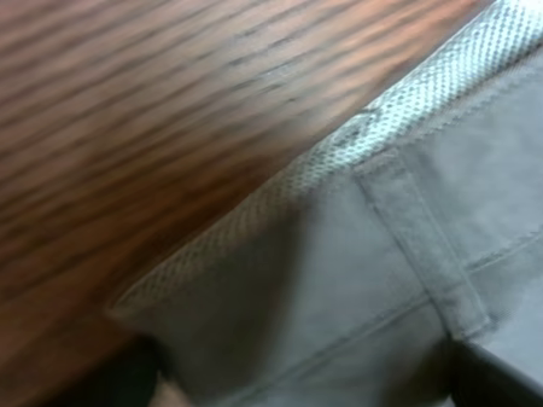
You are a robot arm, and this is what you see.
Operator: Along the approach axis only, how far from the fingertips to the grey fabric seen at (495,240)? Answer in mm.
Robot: 10mm.
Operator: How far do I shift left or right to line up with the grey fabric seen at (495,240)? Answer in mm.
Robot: Right by 45mm.
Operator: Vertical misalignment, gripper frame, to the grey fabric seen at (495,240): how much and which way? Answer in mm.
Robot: Up by 27mm.
